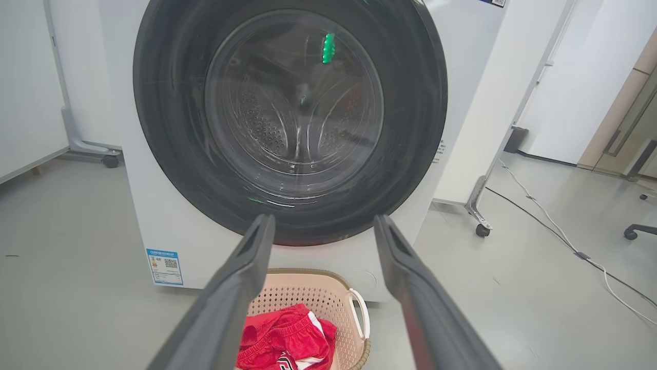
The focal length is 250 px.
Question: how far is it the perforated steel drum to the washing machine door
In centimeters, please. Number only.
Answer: 4.8

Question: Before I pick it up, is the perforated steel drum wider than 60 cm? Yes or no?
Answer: No

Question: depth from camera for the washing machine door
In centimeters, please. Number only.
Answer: 44.8

